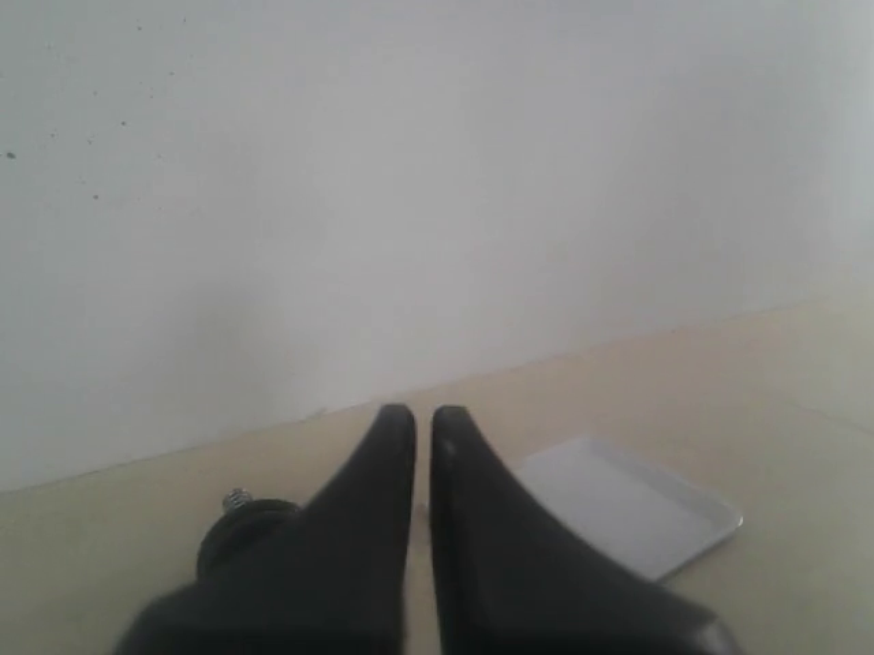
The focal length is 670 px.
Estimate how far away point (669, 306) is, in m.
1.038
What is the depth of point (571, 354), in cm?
98.3
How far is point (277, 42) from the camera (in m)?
0.638
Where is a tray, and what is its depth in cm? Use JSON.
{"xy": [628, 506], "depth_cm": 63.7}
